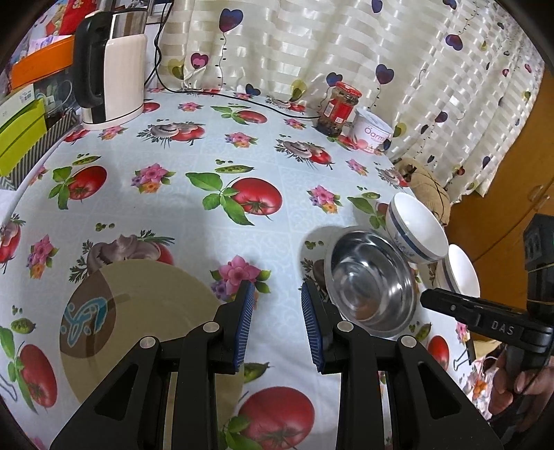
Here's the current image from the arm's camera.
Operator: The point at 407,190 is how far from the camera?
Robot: Around 17 in.
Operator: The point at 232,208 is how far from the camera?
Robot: Around 10 in.
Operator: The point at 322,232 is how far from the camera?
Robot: Around 10 in.
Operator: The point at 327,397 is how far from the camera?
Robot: Around 6 in.
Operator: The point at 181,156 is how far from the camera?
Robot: Around 11 in.
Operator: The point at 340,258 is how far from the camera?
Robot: Around 9 in.
